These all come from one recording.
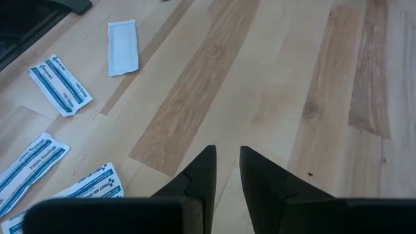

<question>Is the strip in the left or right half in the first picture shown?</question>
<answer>left</answer>
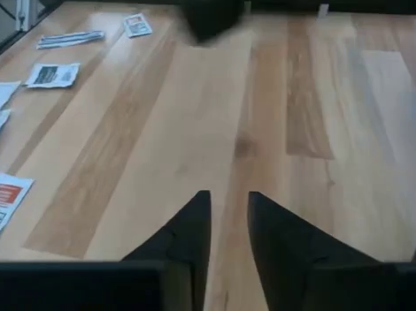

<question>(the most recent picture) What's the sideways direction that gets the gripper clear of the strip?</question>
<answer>right</answer>
